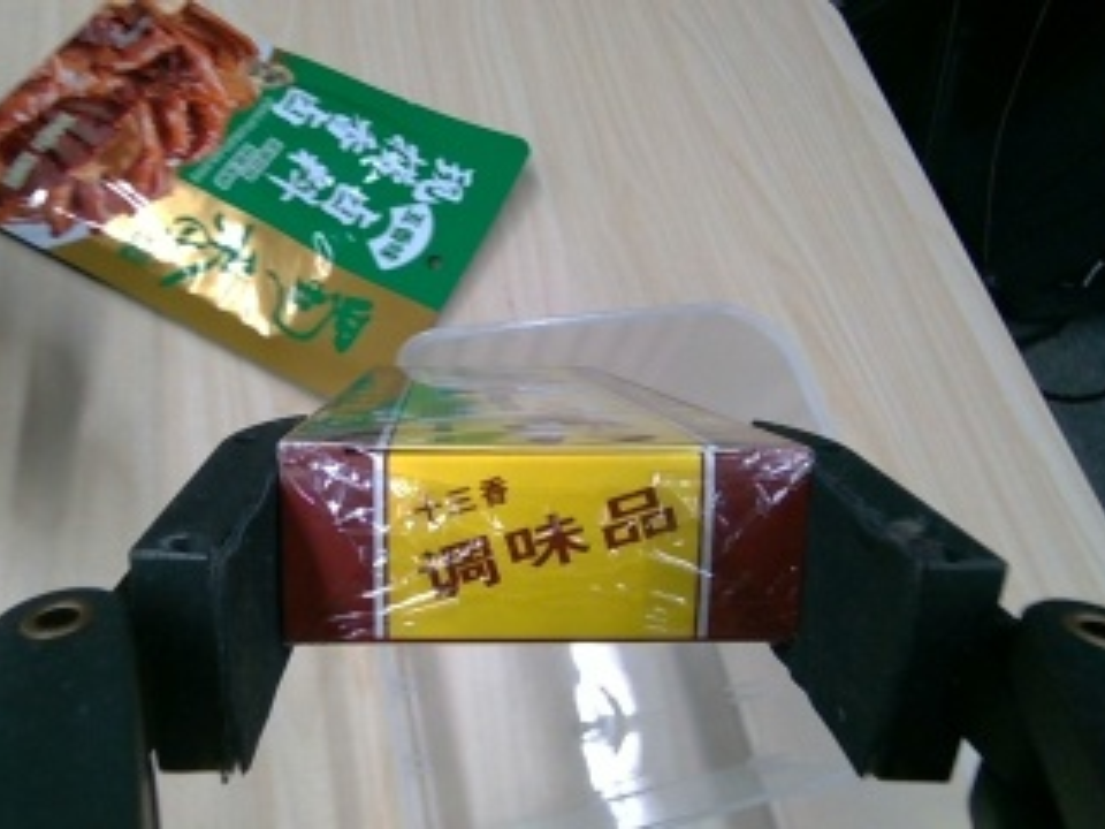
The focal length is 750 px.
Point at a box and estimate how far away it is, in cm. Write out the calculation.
Pixel: (526, 506)
Edge pixels: (284, 506), (806, 506)
Apparent size = 806 − 284 = 522 px
Physical size ≈ 5.7 cm
Distance = focal length × physical size ÷ apparent size = 750 × 5.7 ÷ 522 = 8.2 cm
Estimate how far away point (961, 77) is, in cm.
123.5
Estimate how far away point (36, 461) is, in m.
0.28
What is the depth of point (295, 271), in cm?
32.7
